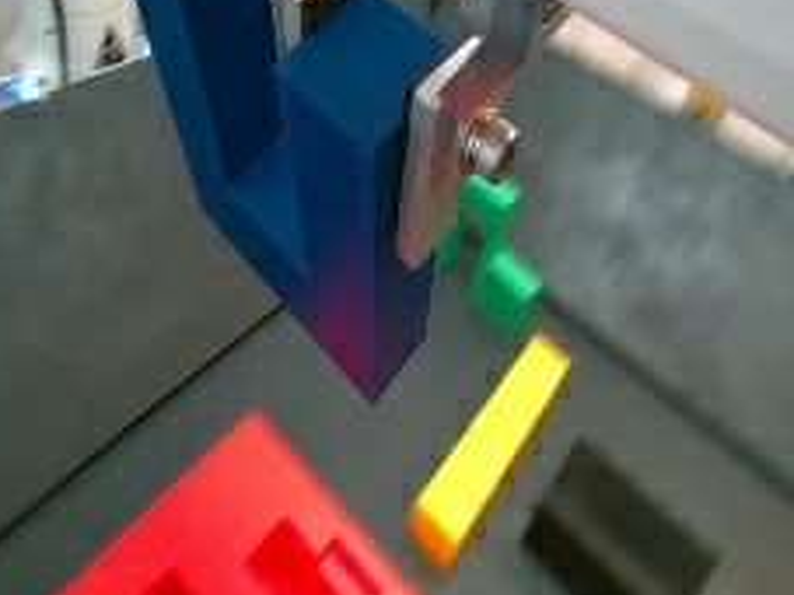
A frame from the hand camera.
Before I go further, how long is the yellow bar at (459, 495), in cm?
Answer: 20.7
